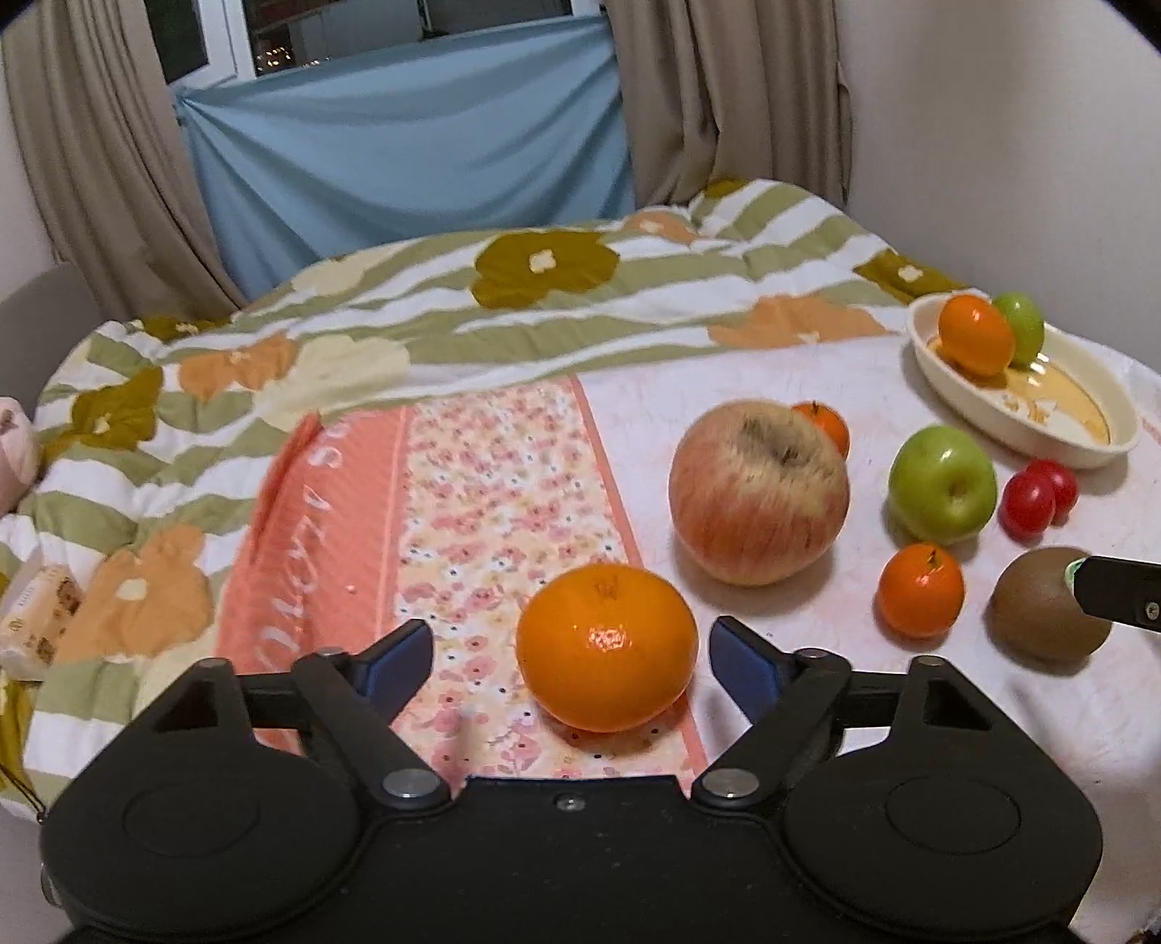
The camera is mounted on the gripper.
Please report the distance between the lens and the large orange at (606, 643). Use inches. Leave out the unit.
5.9
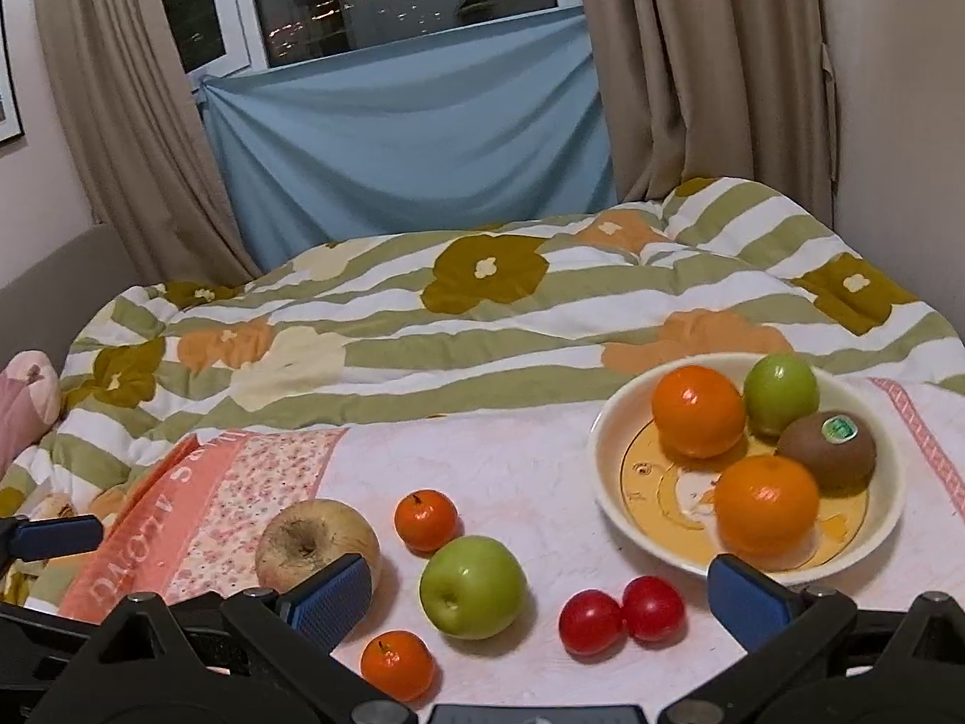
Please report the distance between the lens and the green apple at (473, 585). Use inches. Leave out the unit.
9.9
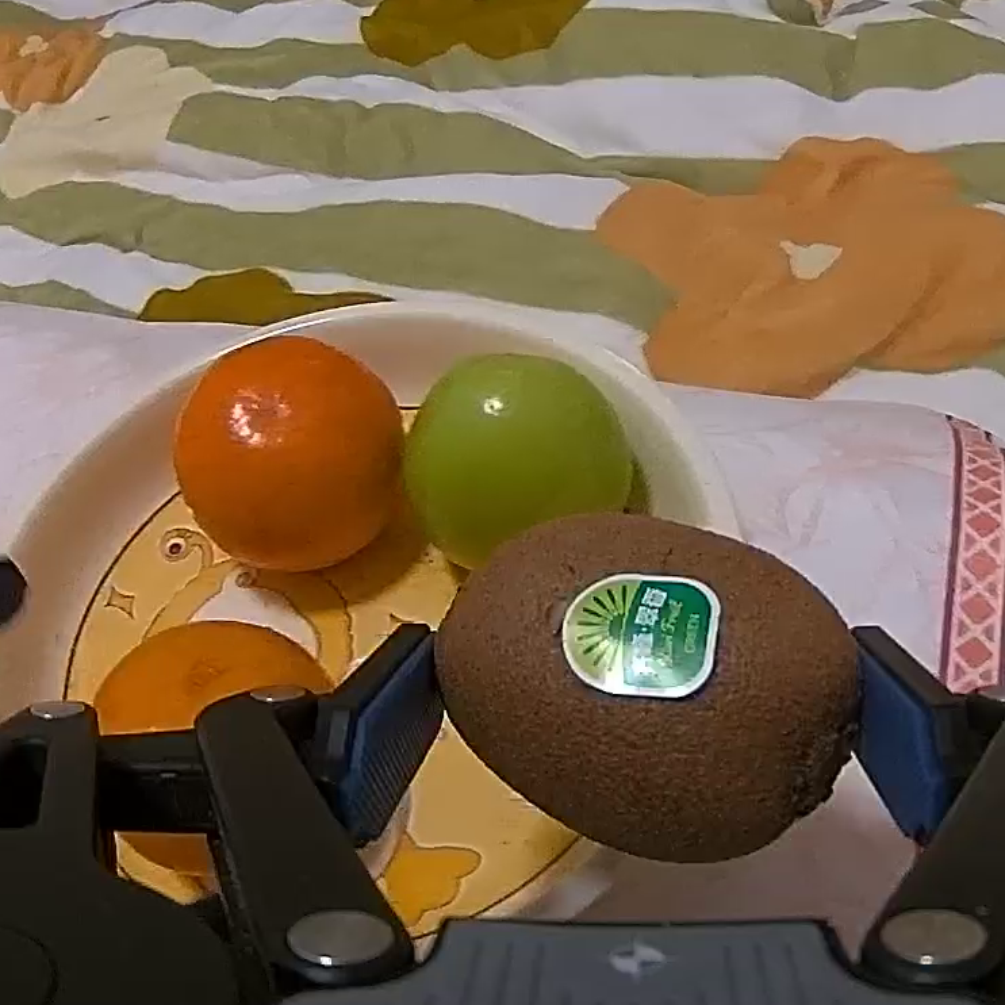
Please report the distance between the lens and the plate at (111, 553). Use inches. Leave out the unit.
10.4
